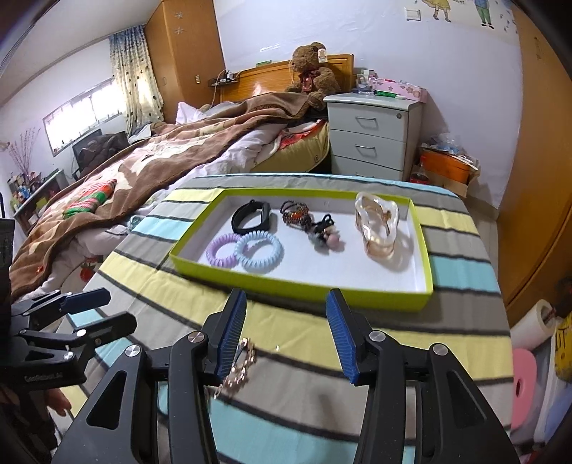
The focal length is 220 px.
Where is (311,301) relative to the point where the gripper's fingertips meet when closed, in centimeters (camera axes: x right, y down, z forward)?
(2.4, 2.2, 7.3)

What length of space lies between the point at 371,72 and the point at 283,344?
4.751 feet

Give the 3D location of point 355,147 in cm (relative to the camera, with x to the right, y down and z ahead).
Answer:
(33.2, -43.4, 93.5)

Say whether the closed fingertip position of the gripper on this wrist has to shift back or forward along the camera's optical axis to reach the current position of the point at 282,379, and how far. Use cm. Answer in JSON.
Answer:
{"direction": "forward", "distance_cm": 2.3}

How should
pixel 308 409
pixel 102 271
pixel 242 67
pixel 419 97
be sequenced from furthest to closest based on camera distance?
pixel 242 67 → pixel 419 97 → pixel 102 271 → pixel 308 409

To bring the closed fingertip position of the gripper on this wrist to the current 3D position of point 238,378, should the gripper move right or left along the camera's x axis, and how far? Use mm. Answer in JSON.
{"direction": "left", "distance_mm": 39}

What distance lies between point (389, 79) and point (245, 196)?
1266 mm

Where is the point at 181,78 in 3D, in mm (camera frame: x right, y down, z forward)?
(-986, -1547, 1509)

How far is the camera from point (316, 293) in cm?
18.9

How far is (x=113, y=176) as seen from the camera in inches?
32.78

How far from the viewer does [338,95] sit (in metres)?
0.896

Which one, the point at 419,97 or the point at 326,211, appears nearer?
the point at 326,211

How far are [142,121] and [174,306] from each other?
9.176 feet

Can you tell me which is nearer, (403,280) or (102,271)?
(403,280)

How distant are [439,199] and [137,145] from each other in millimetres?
2077

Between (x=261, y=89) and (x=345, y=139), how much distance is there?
43.40 inches

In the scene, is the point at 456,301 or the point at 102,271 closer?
the point at 456,301

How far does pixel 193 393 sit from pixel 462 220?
368 mm

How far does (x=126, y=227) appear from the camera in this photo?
20.04 inches

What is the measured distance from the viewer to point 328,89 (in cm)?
95.2

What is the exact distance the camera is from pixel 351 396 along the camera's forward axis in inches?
5.22

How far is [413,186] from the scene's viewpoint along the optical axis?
0.333 m

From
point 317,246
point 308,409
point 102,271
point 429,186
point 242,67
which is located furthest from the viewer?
point 242,67

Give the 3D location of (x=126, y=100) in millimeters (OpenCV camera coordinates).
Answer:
(-1808, -1591, 1638)

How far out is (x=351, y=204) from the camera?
0.940ft

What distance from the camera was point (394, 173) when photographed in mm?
883

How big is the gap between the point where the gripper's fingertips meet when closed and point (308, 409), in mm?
95
